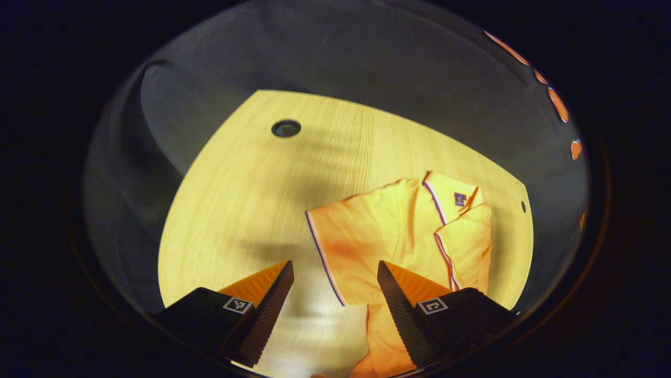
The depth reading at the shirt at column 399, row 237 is 0.23 m.
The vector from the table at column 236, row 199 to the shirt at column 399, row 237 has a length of 0.26 m.
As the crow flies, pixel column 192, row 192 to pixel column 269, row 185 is 0.16 m.
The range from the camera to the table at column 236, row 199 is 0.23 m.
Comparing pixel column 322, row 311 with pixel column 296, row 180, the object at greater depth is pixel column 296, row 180.
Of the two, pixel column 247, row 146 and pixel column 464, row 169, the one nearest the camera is pixel column 247, row 146.
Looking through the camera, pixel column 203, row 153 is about 0.26 m away.
